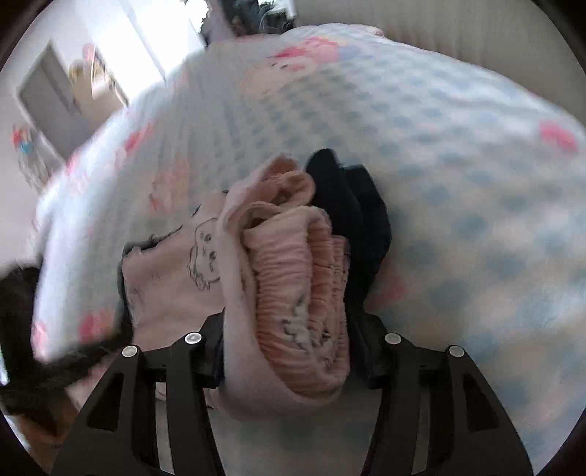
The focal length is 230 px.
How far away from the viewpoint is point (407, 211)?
113 millimetres

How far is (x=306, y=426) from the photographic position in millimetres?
88

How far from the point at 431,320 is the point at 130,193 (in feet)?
1.590

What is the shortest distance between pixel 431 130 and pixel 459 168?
0.155 ft

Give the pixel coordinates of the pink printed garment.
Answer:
(293,286)

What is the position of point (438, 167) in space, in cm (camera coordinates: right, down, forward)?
(9.3, -4.6, 11.6)

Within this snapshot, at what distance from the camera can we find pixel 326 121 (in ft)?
0.660

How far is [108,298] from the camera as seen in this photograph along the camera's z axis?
0.243 m

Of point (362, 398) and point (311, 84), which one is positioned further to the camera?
point (311, 84)

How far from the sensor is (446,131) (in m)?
0.126

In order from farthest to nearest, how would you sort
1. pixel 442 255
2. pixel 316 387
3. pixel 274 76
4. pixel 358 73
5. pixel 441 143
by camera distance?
pixel 274 76 → pixel 358 73 → pixel 441 143 → pixel 442 255 → pixel 316 387

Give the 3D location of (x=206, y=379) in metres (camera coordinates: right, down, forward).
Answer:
(-0.029, 0.048, 0.063)

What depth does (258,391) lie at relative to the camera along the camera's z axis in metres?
0.065

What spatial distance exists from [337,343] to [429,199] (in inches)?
3.61

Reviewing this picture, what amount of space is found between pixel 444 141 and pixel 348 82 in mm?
162

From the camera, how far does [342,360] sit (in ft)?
0.260

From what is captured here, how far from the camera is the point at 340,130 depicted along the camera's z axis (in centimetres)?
18.4

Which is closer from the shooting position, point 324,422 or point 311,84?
point 324,422
